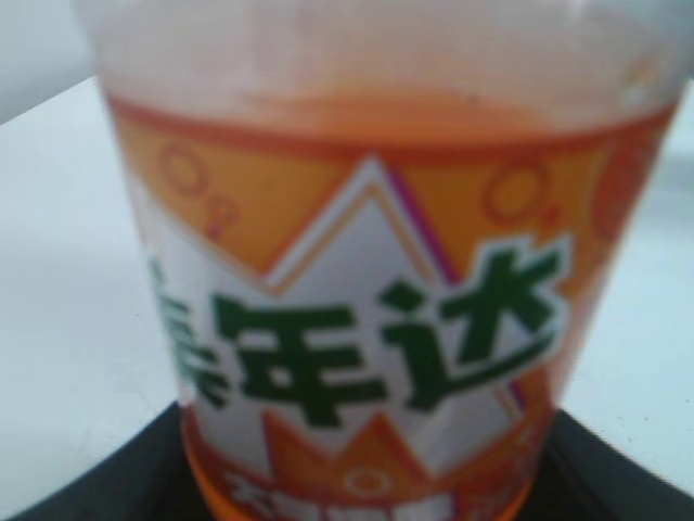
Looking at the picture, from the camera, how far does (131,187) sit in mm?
327

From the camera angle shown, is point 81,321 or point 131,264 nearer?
point 81,321

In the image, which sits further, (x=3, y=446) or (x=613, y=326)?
(x=613, y=326)

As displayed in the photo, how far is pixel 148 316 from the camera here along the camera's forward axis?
0.24m

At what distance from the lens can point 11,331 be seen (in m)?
0.23

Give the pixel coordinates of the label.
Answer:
[358,326]

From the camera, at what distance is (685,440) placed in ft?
0.65

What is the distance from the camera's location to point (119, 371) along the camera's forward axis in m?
0.21

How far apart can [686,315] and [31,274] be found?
31.1 centimetres

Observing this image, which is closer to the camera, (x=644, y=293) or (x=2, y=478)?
(x=2, y=478)

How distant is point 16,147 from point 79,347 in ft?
0.67

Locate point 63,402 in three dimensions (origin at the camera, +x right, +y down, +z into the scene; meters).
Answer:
(-0.107, 0.060, 0.203)

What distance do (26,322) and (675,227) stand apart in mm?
338

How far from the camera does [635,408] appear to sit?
20.8 centimetres

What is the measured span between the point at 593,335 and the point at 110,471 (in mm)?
216

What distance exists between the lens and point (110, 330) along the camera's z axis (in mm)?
233

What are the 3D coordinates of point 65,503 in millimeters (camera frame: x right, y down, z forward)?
(-36, 34, 69)

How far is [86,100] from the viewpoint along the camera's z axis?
425 millimetres
